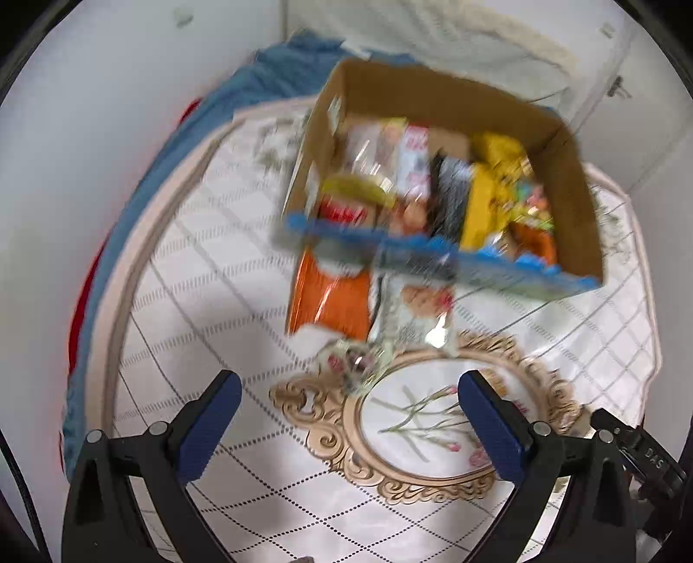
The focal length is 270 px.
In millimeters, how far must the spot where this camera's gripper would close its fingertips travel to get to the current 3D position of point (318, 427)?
142

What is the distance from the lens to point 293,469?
0.204 metres

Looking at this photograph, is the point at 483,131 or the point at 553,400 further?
the point at 483,131

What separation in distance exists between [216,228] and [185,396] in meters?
0.191

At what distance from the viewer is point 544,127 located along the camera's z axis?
0.252m

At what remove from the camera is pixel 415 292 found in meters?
0.292

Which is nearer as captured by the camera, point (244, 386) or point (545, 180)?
point (244, 386)

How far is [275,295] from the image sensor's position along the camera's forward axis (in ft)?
0.874

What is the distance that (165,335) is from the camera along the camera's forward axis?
21.8 centimetres

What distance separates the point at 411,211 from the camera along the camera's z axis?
0.299 meters

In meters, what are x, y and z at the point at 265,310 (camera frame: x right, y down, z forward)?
(-0.085, 0.024, 0.257)

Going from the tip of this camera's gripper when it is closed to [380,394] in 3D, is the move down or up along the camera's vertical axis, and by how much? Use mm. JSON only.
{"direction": "down", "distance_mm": 76}

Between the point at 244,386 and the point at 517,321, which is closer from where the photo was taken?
the point at 244,386

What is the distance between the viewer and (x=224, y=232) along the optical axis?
280 millimetres

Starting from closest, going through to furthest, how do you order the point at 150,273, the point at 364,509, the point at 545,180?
the point at 364,509 < the point at 150,273 < the point at 545,180

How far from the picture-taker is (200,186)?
302 millimetres

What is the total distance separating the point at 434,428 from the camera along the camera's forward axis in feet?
0.800

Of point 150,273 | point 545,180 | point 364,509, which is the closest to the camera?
point 364,509

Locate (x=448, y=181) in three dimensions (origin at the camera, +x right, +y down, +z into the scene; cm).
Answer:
(12.4, -13.2, 29.9)

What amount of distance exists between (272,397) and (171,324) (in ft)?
0.418

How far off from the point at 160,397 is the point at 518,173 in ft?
1.642

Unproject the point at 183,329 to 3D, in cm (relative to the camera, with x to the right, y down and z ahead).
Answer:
(-16.6, 4.3, 22.5)

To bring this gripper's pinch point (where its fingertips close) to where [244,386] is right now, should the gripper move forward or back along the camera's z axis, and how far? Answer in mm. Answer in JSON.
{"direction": "forward", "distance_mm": 90}

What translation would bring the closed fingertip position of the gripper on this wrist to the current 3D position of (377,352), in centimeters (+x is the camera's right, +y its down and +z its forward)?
(3.0, 3.4, 14.1)

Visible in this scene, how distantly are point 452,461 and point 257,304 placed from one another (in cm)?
27.1

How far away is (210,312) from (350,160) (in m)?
0.222

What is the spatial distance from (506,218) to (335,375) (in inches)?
10.55
